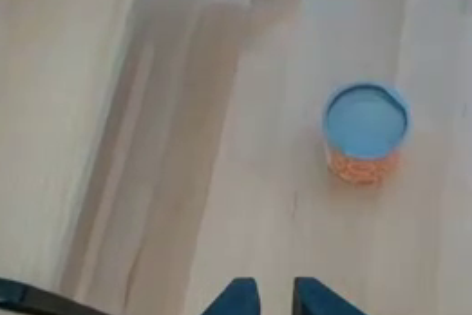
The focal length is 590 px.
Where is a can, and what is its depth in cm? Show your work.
Pixel: (366, 113)
Edges: (366, 84), (366, 183)
Span in pixels = 183 - 84 = 99 px
True span ≈ 7.8 cm
Depth = focal length × true span / span in pixels = 590 × 7.8 / 99 = 46.5 cm
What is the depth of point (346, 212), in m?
0.481
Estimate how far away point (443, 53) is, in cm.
50.8
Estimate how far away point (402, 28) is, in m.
0.522
